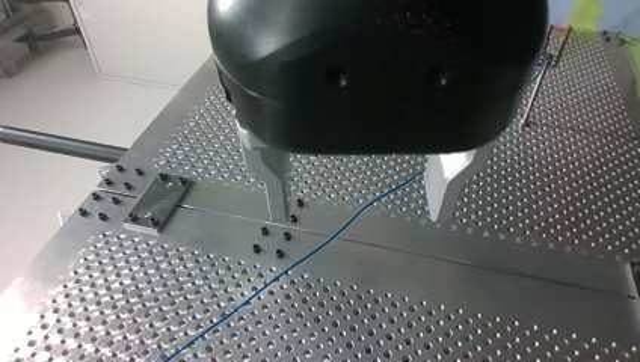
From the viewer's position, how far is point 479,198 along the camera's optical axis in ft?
2.095

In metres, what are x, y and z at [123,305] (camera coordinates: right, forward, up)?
(-0.225, 0.512, -0.123)

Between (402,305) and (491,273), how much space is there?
0.395 ft

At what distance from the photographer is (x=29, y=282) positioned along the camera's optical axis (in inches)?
20.87

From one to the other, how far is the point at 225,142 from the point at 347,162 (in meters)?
0.195

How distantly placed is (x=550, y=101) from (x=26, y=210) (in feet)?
5.600

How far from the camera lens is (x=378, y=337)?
488mm

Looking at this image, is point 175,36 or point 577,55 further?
point 175,36

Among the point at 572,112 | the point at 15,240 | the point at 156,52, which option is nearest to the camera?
the point at 572,112

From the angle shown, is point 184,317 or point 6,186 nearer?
point 184,317

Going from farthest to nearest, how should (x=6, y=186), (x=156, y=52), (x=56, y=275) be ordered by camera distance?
(x=156, y=52) > (x=6, y=186) > (x=56, y=275)

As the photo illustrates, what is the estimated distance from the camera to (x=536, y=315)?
51.0cm

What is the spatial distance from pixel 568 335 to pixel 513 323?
56mm

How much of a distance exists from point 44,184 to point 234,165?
4.630 feet

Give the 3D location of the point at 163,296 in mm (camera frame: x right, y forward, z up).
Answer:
(-183, 520, -114)

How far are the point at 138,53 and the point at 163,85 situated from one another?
16.9cm

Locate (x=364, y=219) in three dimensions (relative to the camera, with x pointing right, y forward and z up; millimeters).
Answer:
(52, 608, -32)

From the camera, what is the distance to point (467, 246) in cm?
57.7

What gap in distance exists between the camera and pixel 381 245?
577 mm

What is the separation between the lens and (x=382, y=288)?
1.745 feet

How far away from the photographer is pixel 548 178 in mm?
669

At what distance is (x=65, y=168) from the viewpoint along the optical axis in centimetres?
180.5

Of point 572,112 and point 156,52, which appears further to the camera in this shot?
point 156,52
